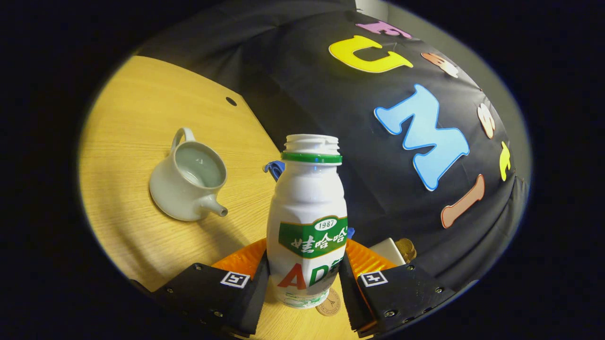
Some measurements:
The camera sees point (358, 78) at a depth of 15 in.
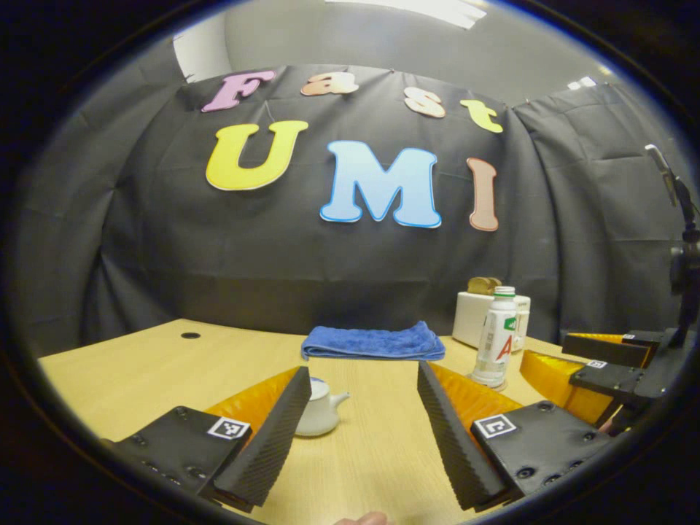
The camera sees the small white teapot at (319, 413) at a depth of 8 in.
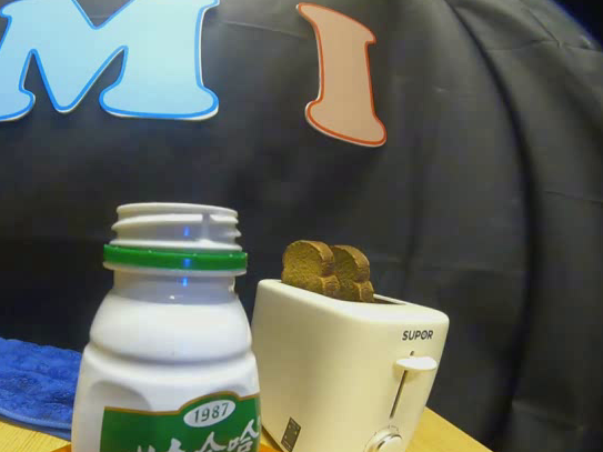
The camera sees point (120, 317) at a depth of 3 in.
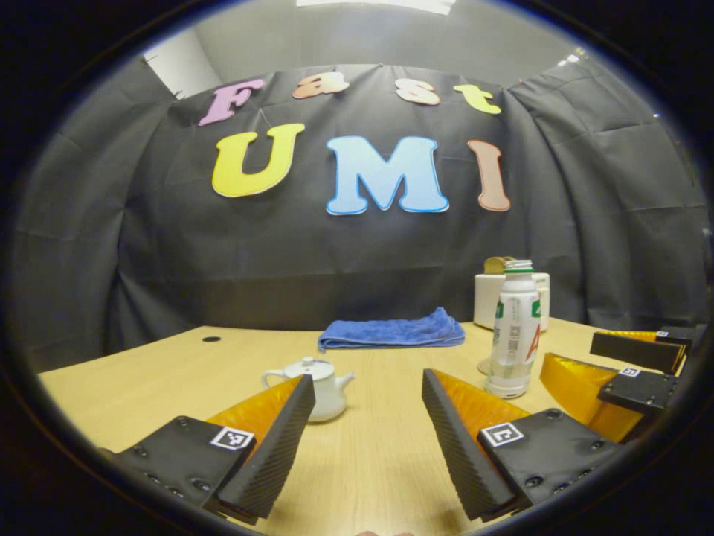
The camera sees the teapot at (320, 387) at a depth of 10 in.
